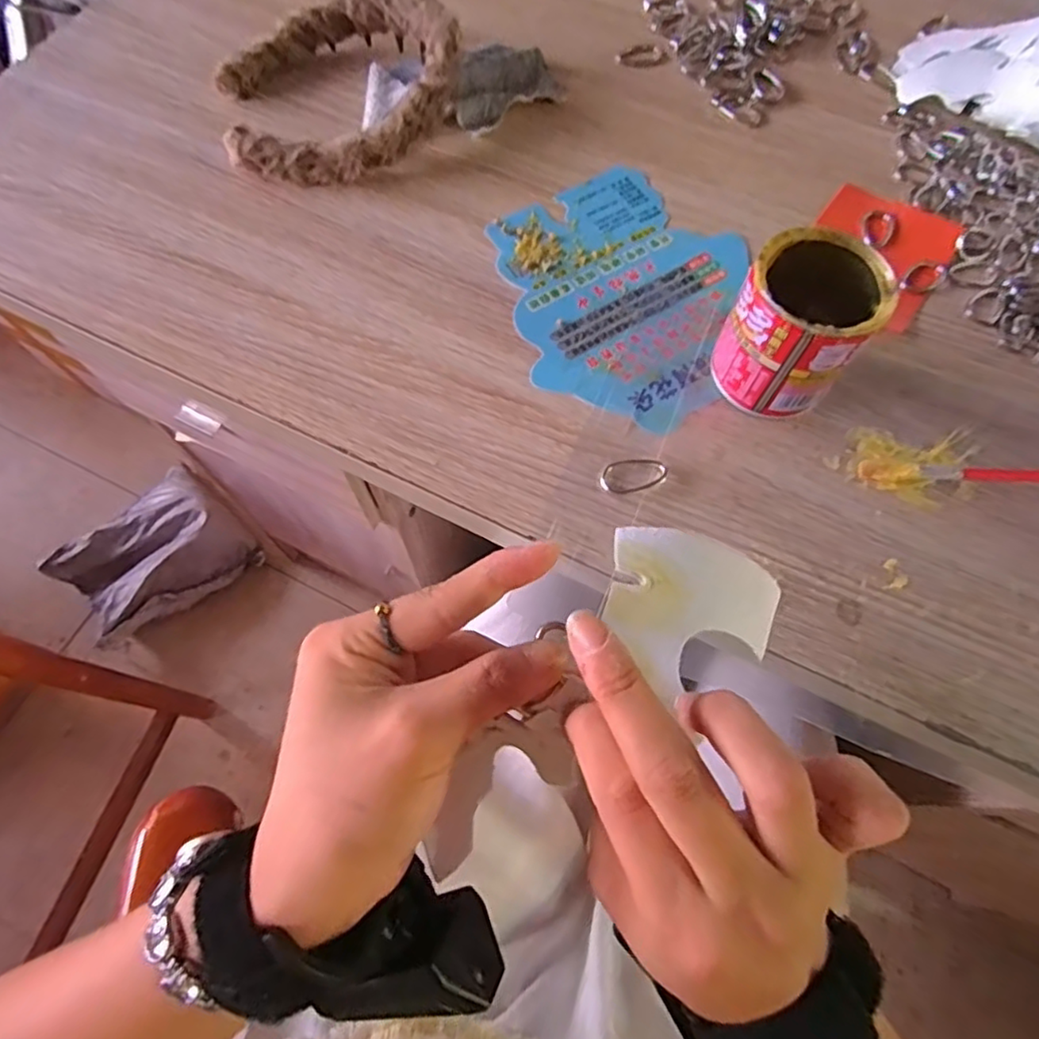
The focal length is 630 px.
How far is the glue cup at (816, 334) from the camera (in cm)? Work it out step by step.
Edge pixels: (856, 237), (738, 409)
True size ≈ 10.5 cm
Size in pixels = √((856 − 738)² + (409 − 237)²) = 209 px
Depth = focal length × true size ÷ size in pixels = 630 × 10.5 ÷ 209 = 31.7 cm
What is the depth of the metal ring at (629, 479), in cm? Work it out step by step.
Edge pixels: (598, 480), (668, 472)
True size ≈ 3.6 cm
Size in pixels = √((668 − 598)² + (480 − 472)²) = 70 px
Depth = focal length × true size ÷ size in pixels = 630 × 3.6 ÷ 70 = 32.4 cm
